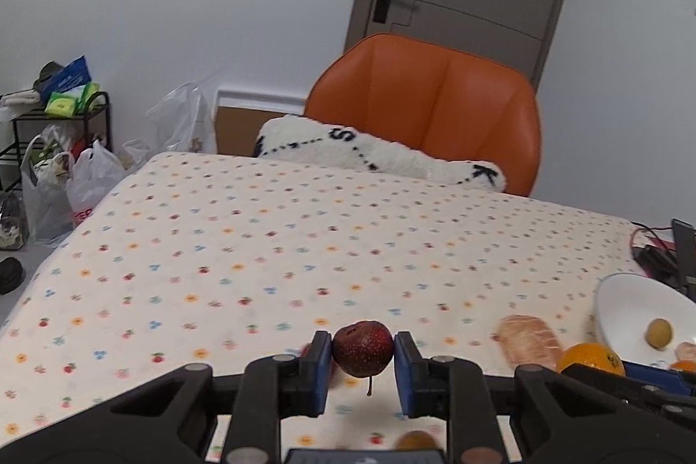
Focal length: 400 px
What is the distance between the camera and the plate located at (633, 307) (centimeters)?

30.9 cm

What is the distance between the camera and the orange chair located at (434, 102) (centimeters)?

78.0 cm

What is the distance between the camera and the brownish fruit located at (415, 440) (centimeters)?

17.4 cm

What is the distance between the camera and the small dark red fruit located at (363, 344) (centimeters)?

15.0 cm

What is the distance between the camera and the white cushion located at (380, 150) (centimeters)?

71.7 cm

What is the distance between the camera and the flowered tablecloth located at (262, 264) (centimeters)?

29.2 cm

